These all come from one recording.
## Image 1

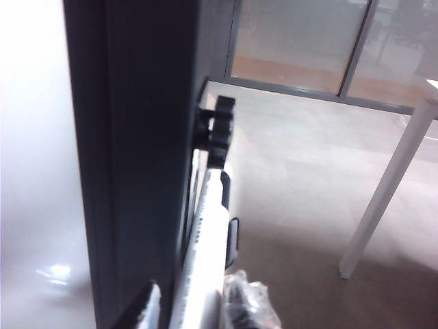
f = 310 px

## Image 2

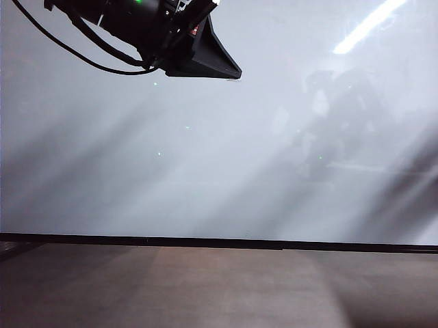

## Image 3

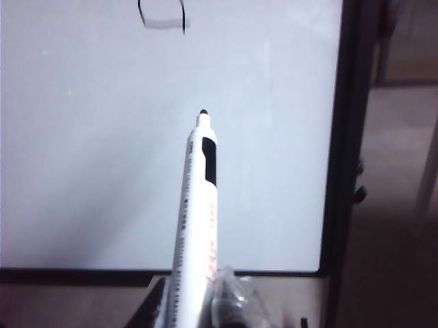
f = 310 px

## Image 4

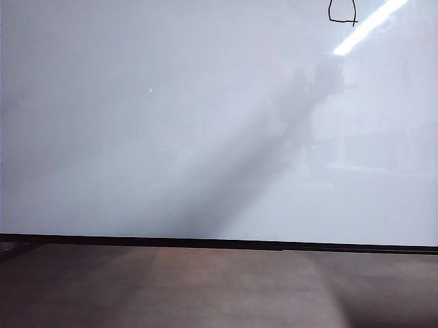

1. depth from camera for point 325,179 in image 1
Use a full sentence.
Point 325,179 in image 1 is at a depth of 1.76 m.
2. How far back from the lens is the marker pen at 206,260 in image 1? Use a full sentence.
The estimated depth of the marker pen at 206,260 in image 1 from the camera is 0.11 m.
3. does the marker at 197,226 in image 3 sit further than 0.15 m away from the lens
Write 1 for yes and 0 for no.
0
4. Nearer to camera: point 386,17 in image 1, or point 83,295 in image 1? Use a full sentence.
Looking at point 386,17 in image 1 and point 83,295 in image 1, what sits nearer the lens is point 83,295 in image 1.
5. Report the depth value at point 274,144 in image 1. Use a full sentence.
From the lens, point 274,144 in image 1 is about 2.01 m away.
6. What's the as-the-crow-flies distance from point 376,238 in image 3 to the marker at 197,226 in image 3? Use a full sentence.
In the real scene, point 376,238 in image 3 and the marker at 197,226 in image 3 are separated by 1.60 m, point to point.
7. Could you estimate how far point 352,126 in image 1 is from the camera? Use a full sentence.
The z-distance from the camera to point 352,126 in image 1 is 2.44 m.
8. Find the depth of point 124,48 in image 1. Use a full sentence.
The distance from the camera to point 124,48 in image 1 comes out to 0.08 m.
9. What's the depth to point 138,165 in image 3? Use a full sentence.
The image puts point 138,165 in image 3 at a depth of 0.47 m.
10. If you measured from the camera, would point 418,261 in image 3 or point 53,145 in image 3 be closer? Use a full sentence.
In the depth comparison of point 418,261 in image 3 and point 53,145 in image 3, the closer one is point 53,145 in image 3.
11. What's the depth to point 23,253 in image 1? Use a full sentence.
Point 23,253 in image 1 lies at roughly 1.09 m from the camera.
